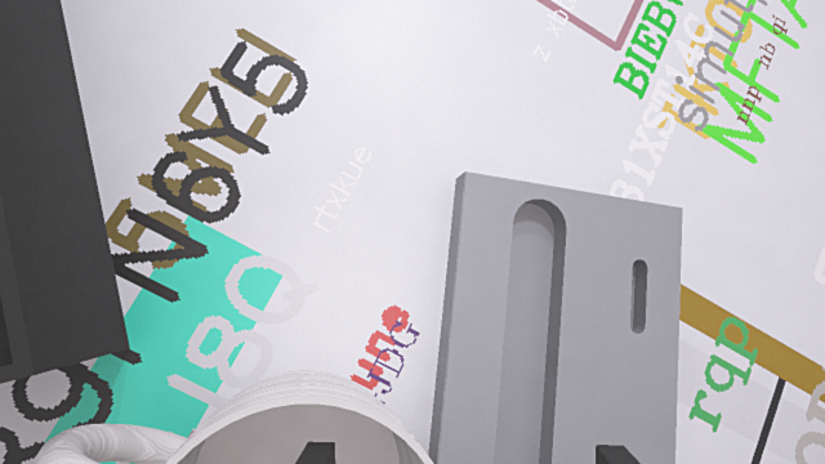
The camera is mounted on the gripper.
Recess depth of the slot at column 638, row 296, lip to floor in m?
0.007

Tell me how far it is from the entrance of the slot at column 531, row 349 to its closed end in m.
0.010

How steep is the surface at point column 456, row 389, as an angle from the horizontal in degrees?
0

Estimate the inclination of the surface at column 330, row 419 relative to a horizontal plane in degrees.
0

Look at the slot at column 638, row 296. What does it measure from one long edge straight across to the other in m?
0.006

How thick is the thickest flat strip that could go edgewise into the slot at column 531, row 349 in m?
0.021

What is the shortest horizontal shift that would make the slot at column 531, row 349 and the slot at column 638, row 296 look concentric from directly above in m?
0.048

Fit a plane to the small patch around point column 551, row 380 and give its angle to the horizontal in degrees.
87

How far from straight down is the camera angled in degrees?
14

